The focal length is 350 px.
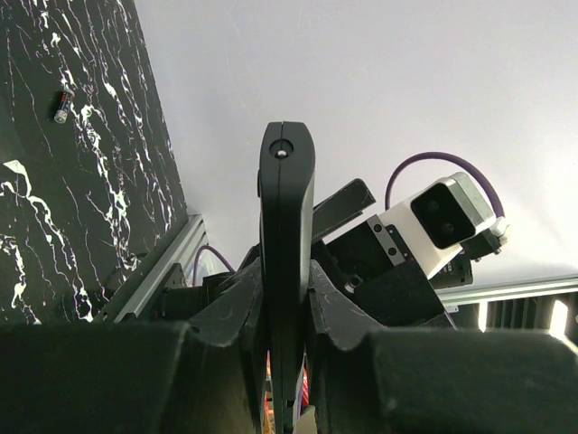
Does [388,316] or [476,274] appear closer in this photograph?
[388,316]

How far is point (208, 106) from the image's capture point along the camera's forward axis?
71.8cm

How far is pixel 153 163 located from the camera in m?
0.585

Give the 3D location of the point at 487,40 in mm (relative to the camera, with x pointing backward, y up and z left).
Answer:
(-670, 347, -379)

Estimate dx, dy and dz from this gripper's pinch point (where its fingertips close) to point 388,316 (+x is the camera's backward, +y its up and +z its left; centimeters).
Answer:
(-9.8, -4.8, -7.1)

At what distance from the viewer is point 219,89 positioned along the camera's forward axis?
27.82 inches

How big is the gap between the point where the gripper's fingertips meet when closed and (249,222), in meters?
0.680

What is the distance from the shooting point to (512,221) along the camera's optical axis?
31.94 inches

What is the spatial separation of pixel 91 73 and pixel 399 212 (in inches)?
16.19

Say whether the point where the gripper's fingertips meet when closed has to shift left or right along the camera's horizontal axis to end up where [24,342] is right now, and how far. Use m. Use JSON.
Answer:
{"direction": "left", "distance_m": 0.023}

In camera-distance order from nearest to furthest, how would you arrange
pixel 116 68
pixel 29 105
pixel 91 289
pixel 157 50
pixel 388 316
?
1. pixel 388 316
2. pixel 29 105
3. pixel 91 289
4. pixel 116 68
5. pixel 157 50

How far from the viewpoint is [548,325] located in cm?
275.2

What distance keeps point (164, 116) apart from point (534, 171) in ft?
2.583

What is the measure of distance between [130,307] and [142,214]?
5.55 inches

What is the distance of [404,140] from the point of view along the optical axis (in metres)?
0.745

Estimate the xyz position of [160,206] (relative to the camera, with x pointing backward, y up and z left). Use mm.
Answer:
(-592, 23, 219)

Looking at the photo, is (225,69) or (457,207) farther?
(225,69)

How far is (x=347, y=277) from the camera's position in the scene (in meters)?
0.271

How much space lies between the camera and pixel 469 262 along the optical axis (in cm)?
30.1

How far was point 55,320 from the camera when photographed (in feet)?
1.056

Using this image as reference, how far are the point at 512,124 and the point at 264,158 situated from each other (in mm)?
820

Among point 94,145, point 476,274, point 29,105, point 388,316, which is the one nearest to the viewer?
point 388,316

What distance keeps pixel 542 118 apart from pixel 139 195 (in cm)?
79.4

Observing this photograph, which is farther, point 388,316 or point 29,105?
point 29,105

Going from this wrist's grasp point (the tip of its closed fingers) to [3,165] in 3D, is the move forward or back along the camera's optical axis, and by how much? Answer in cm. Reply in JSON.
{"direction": "forward", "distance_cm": 13.7}

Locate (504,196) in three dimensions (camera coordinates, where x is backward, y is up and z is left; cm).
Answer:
(-78.9, 5.3, -48.4)

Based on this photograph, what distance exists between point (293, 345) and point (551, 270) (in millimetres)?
994
